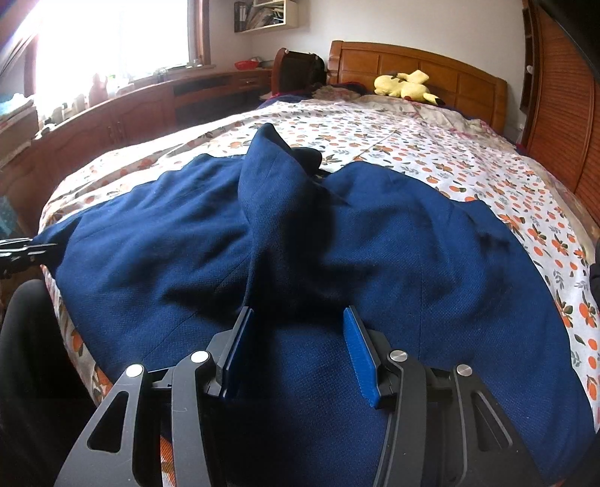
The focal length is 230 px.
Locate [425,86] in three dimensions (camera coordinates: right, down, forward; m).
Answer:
(0.920, -1.244, 1.164)

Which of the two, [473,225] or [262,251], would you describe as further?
[473,225]

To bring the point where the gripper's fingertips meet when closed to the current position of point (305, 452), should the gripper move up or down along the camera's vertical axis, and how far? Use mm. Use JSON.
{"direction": "down", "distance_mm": 48}

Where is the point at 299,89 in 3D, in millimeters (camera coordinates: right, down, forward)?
(-12, -1116, 1257)

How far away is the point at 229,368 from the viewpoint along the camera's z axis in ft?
0.234

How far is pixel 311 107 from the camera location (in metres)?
0.945

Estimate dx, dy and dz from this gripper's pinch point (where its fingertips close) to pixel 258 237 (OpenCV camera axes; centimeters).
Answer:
(-2.5, -4.7, 0.1)

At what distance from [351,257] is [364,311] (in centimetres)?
3.4

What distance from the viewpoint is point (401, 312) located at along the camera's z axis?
0.113 m

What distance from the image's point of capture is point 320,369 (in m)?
0.100

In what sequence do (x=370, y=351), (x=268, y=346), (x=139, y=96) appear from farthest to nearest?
(x=139, y=96)
(x=268, y=346)
(x=370, y=351)

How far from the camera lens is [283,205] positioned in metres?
0.143

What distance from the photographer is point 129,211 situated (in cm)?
18.8

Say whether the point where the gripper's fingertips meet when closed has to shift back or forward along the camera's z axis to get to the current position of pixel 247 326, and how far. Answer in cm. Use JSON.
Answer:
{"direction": "back", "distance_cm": 2.9}

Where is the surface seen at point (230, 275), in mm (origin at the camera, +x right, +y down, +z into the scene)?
(-40, 12, 125)

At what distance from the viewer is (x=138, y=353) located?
0.287ft

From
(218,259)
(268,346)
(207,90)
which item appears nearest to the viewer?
(268,346)

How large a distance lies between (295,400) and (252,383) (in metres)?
0.022

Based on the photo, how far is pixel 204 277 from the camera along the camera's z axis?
0.401 ft

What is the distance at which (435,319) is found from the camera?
109mm

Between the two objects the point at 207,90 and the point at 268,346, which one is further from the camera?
the point at 207,90

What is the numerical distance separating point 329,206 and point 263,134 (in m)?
0.129

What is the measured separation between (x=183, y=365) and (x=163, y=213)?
155 mm

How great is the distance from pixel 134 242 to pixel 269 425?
5.64 inches

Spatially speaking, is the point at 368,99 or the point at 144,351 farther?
the point at 368,99

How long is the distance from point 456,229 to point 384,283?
0.087 m

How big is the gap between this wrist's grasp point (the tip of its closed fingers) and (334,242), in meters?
0.051
